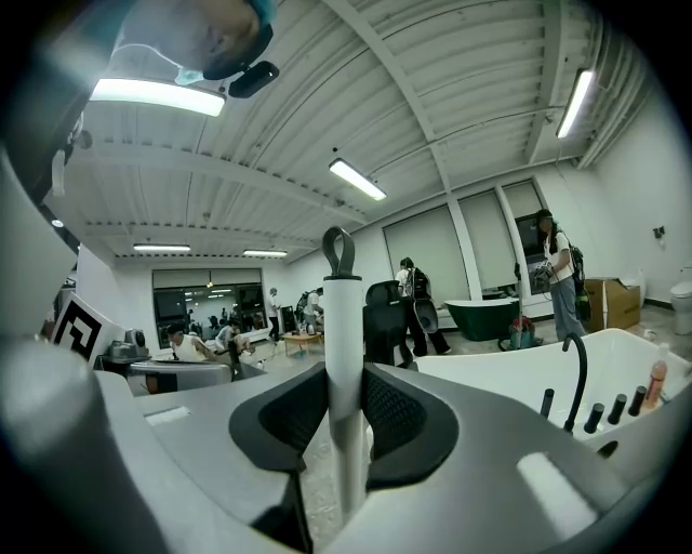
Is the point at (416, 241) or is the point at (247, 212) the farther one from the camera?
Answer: point at (416, 241)
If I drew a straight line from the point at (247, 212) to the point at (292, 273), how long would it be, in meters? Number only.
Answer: 2.57
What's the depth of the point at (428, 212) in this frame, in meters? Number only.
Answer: 3.12
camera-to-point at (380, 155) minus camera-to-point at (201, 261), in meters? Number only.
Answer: -1.81
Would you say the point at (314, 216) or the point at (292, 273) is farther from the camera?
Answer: point at (292, 273)
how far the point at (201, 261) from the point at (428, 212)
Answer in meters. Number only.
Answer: 5.97
